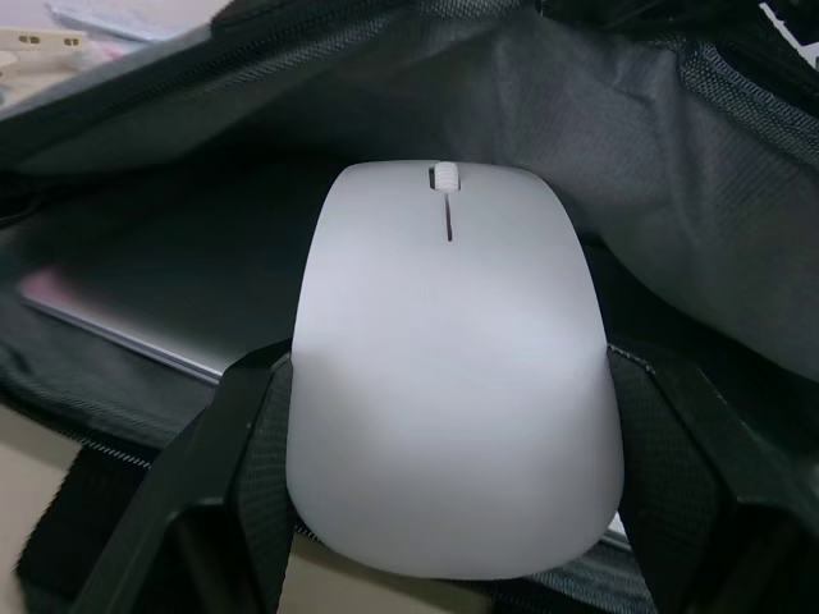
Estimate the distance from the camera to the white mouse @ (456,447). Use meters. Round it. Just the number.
0.07
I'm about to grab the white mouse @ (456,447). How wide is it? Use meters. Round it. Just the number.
0.05
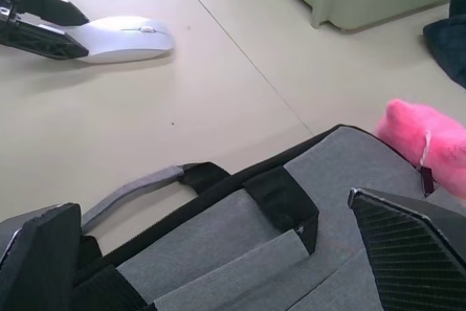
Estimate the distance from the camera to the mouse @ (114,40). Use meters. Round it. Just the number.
0.43
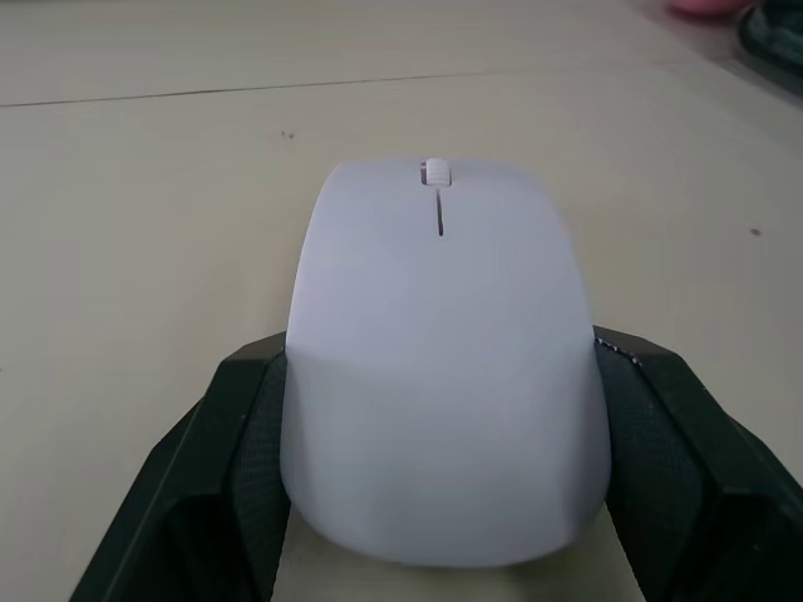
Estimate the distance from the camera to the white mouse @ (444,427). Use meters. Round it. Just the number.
0.08
